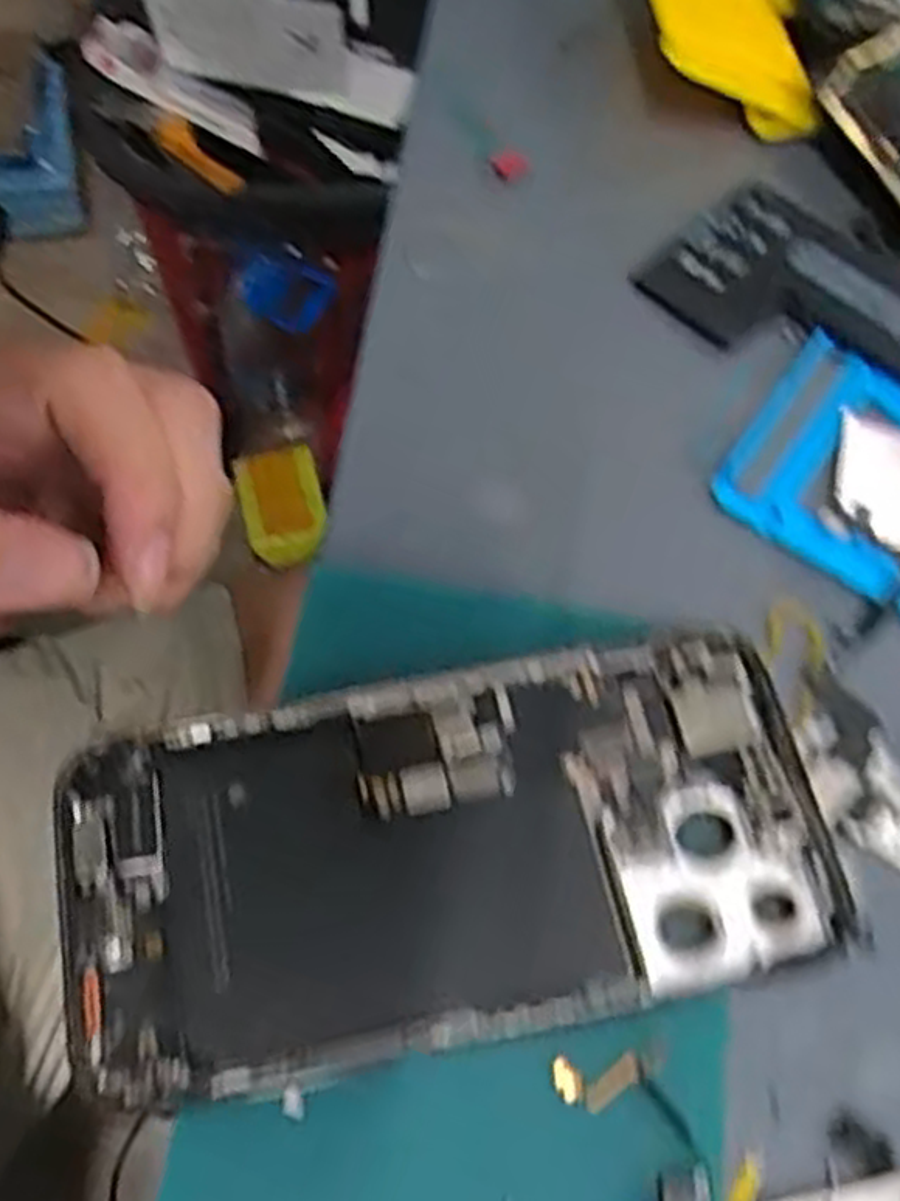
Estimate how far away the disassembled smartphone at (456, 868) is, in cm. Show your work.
Edges: (62, 944), (810, 782)
Actual size across the view ≈ 16.4 cm
Size in the image = √((810 - 62)² + (944 - 782)²) = 765 px
Focal length ≈ 1080 px
Depth = focal length · actual size / size in the image = 1080 · 16.4 / 765 = 23.2 cm
